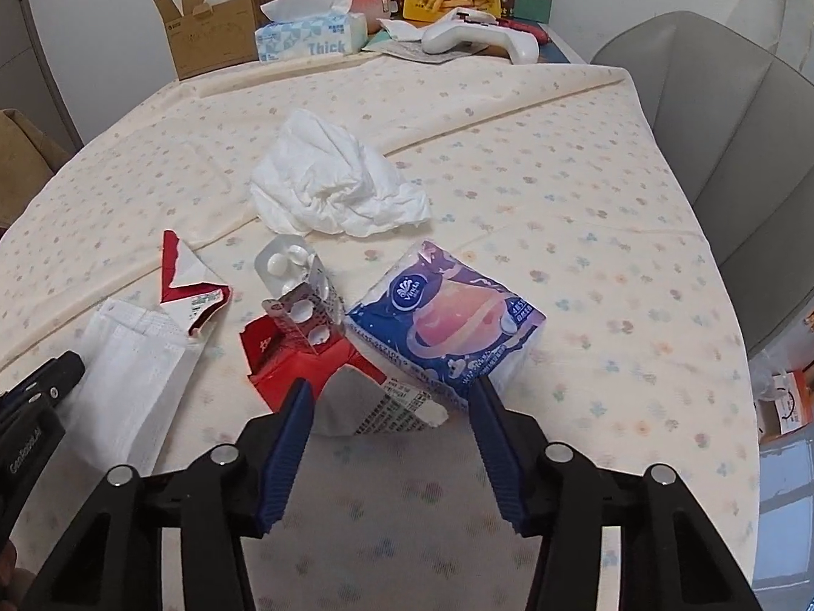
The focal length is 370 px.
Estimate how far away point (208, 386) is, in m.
0.156
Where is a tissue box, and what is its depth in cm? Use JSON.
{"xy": [310, 35], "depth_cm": 39.3}
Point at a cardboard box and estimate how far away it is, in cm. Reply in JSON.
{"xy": [213, 23], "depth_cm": 41.0}
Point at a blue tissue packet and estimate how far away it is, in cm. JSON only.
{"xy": [449, 326], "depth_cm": 14.4}
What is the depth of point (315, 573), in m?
0.106
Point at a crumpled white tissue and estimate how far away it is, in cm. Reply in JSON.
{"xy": [334, 181], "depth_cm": 18.2}
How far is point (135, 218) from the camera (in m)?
0.241
